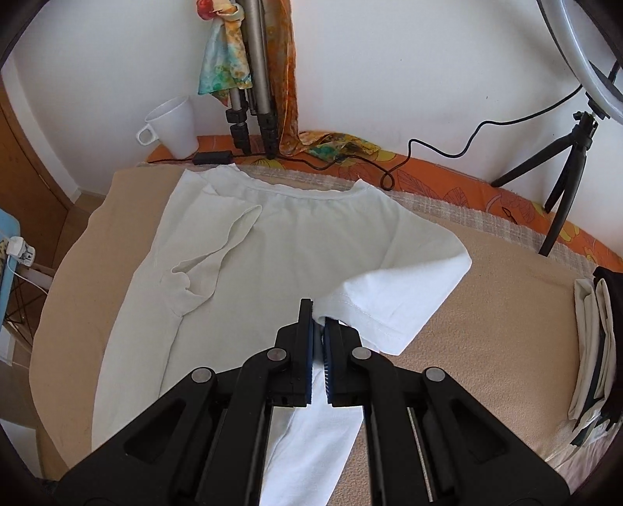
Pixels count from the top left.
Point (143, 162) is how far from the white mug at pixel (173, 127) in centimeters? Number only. 13.9
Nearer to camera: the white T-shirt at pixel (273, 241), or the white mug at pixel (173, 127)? white T-shirt
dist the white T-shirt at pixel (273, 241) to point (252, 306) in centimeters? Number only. 6.7
